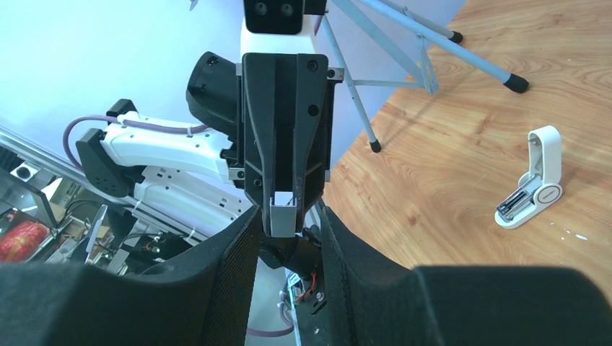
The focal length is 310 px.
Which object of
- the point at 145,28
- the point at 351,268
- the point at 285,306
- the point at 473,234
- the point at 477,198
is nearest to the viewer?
the point at 351,268

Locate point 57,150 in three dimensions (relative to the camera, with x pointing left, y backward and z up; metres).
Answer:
(0.583, -0.728, 0.050)

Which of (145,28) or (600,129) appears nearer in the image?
(600,129)

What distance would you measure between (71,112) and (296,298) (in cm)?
64.8

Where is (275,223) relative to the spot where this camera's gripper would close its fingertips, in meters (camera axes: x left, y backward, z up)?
(0.008, -0.011, -0.007)

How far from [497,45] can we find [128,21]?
718mm

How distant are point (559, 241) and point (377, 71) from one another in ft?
1.943

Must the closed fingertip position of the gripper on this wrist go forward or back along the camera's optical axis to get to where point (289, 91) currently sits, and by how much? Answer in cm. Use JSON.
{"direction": "forward", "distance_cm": 6.3}

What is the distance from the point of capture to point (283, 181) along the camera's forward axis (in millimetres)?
189

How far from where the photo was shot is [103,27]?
0.649 metres

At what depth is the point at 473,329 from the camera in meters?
0.030

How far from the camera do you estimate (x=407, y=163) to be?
1.765ft

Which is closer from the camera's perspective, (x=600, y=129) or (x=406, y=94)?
(x=600, y=129)

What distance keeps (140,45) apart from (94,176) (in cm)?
37.1

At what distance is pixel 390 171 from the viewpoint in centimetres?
56.6

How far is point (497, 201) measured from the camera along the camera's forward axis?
1.165ft

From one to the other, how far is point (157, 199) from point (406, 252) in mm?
376

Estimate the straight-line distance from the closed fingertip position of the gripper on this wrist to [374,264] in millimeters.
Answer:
75

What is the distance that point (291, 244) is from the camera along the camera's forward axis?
1.756 feet

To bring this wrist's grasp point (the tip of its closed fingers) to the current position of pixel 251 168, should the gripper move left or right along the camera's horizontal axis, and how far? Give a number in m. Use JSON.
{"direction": "left", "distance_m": 0.032}

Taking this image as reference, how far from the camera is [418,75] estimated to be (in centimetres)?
54.8

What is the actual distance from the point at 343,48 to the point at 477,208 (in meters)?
0.520

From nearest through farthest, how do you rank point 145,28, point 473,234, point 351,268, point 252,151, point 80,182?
point 351,268 → point 252,151 → point 473,234 → point 145,28 → point 80,182

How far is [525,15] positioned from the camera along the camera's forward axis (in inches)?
19.71

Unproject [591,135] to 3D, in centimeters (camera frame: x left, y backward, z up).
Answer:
(-29.2, -31.2, 3.6)

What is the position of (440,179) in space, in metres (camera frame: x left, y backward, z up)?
(-0.200, -0.451, -0.012)

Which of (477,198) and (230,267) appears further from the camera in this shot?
(477,198)
